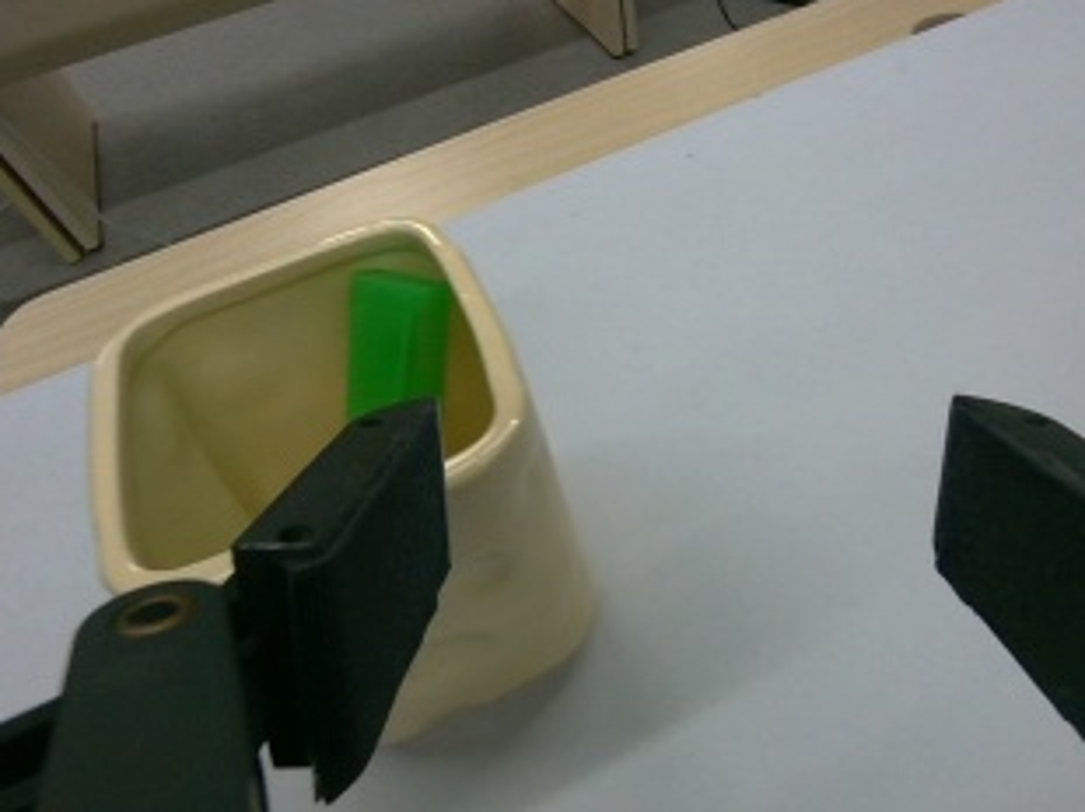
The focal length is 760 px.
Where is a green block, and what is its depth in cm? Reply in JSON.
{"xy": [397, 341], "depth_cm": 17.7}
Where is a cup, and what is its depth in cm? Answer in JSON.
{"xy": [491, 551], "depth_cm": 15.9}
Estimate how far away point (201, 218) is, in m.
1.53
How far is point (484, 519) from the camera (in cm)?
15.0
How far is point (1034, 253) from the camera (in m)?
0.31
